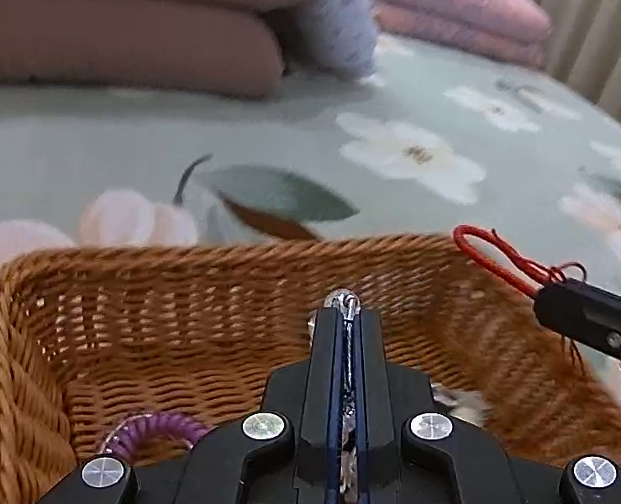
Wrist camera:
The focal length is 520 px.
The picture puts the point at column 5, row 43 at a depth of 42.4 centimeters.
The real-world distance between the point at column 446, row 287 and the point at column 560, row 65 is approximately 203.0 centimeters.
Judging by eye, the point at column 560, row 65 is 191.9 centimeters from the camera.
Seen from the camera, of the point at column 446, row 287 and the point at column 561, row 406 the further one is the point at column 446, row 287.
